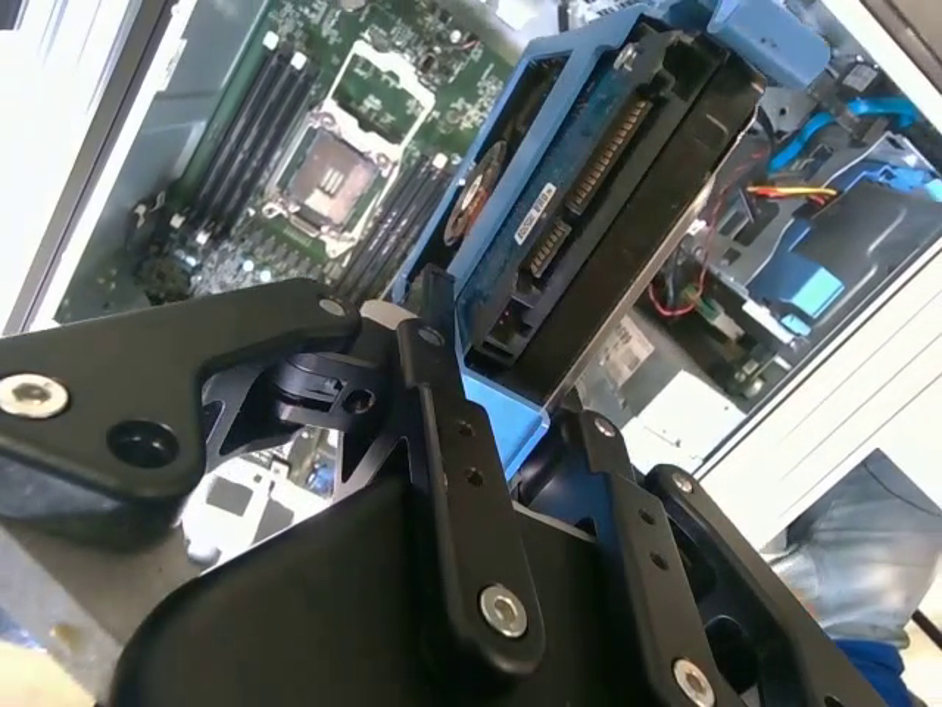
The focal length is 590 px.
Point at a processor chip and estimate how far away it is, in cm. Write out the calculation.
Pixel: (334, 176)
Edge pixels: (305, 216), (347, 145)
Size in pixels = √((347 - 305)² + (216 - 145)²) = 82 px
Actual size ≈ 6.4 cm
Distance = focal length · actual size / size in pixels = 590 · 6.4 / 82 = 46.0 cm
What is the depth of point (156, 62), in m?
0.284
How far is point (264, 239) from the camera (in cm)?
46.7
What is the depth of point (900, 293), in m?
0.349
